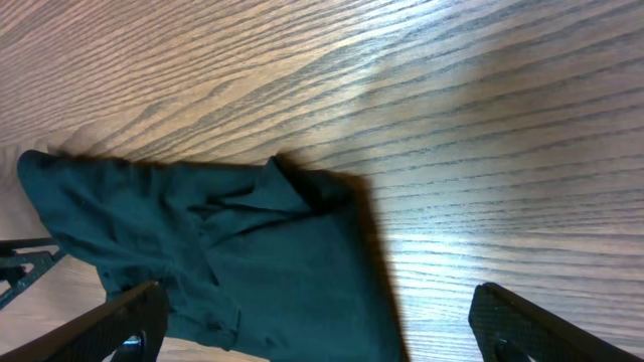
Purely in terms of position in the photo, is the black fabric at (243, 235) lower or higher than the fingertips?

In the photo, the black fabric at (243, 235) appears higher than the fingertips.

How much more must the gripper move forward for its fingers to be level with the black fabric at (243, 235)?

Close to 12.5 centimeters.

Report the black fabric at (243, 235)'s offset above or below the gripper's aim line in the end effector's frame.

You'd move 6.3 centimeters down.

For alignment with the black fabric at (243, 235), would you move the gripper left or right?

Left, as far as I can tell.

